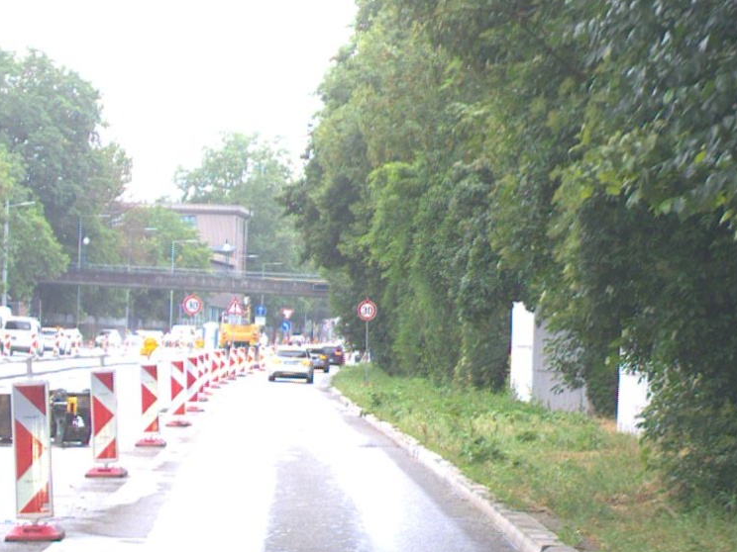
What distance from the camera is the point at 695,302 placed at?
86.8 ft

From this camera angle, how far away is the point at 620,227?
26.6 m

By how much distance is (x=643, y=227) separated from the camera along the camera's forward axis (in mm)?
26329

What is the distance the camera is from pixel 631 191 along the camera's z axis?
2608cm

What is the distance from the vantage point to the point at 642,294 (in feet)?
87.5
